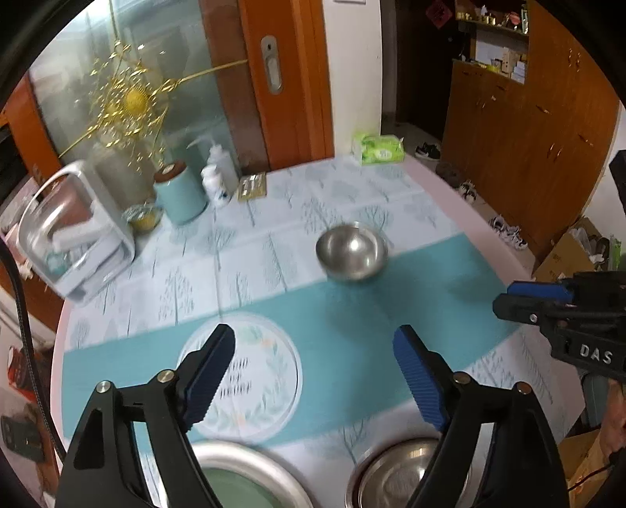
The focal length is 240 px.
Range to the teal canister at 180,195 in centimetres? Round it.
About 48 cm.
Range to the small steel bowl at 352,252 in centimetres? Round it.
About 39 cm.
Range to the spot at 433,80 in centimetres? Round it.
About 172 cm.
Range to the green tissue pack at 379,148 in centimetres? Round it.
About 59 cm.
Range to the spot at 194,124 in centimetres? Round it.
About 49 cm.
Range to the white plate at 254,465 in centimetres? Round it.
About 22 cm.
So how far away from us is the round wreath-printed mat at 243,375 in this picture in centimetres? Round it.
About 31 cm.
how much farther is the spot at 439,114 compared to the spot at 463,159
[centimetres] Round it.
by 41 cm
